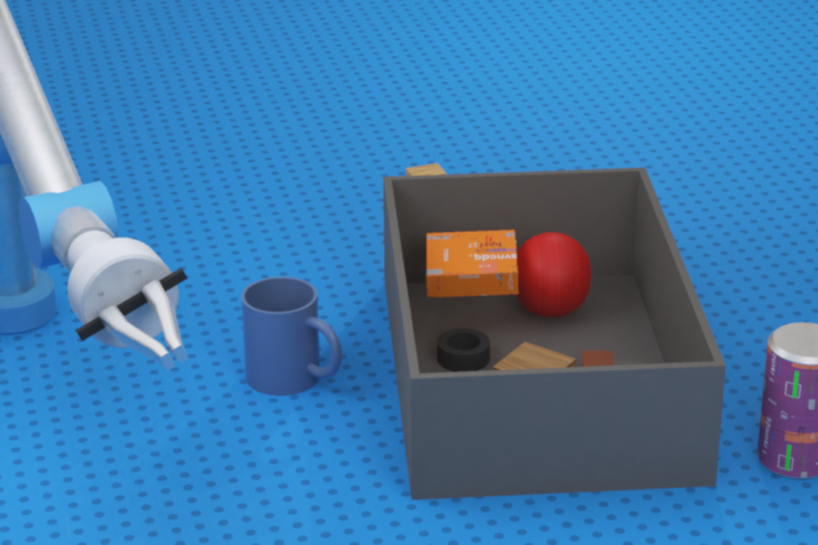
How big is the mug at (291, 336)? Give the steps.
True span ~ 10.9 cm
Edge pixels: (288, 277), (295, 393)
Span in pixels = sqrt((295 - 288)**2 + (393 - 277)**2) = 116 px
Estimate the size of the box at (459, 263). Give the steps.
True span ~ 8.5 cm
Edge pixels: (426, 265), (517, 262)
Span in pixels = sqrt((517 - 426)**2 + (265 - 262)**2) = 91 px
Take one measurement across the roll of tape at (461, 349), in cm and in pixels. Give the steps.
True span ~ 4.8 cm
Edge pixels: (437, 349), (489, 349)
Span in pixels = 489 - 437 = 52 px
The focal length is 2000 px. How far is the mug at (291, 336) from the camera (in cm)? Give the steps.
Depth = focal length * true span / span in pixels = 2000 * 10.9 / 116 = 187.9 cm
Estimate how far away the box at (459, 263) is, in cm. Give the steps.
Depth = focal length * true span / span in pixels = 2000 * 8.5 / 91 = 186.8 cm
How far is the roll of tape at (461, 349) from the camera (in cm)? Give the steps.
Depth = focal length * true span / span in pixels = 2000 * 4.8 / 52 = 184.6 cm
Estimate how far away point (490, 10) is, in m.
2.69
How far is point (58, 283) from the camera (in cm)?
202.0
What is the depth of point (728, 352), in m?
1.90
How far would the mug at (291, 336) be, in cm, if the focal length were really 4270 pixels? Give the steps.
Depth = focal length * true span / span in pixels = 4270 * 10.9 / 116 = 401.2 cm
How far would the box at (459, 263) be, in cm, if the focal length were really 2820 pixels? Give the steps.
Depth = focal length * true span / span in pixels = 2820 * 8.5 / 91 = 263.4 cm
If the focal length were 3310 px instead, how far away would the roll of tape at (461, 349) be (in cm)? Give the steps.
Depth = focal length * true span / span in pixels = 3310 * 4.8 / 52 = 305.5 cm
